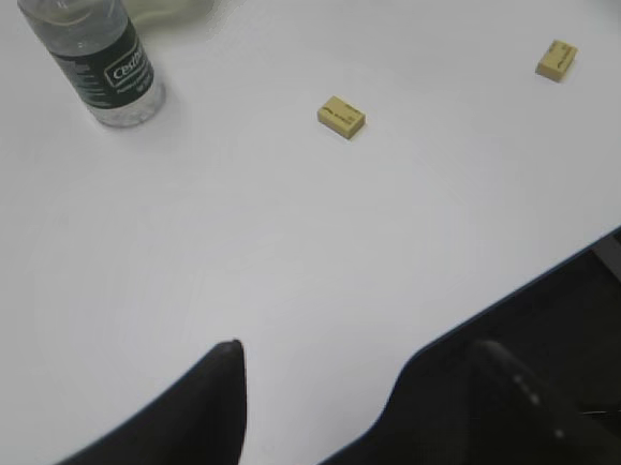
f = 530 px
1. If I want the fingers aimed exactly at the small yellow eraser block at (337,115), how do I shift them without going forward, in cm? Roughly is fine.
left: 1, then up: 2
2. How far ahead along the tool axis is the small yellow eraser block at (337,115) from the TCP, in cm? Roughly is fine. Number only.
31
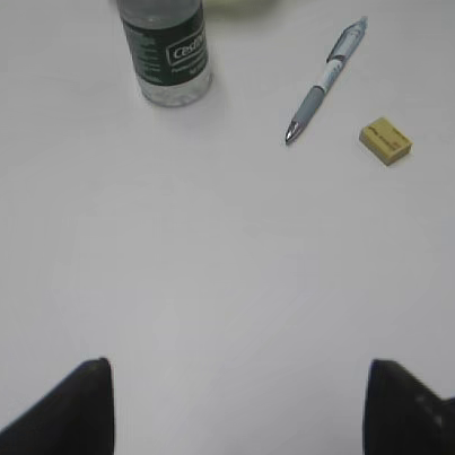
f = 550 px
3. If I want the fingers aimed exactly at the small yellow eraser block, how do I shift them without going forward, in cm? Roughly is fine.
right: 11, then up: 1
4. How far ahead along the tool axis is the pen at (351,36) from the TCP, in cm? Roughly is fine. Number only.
39
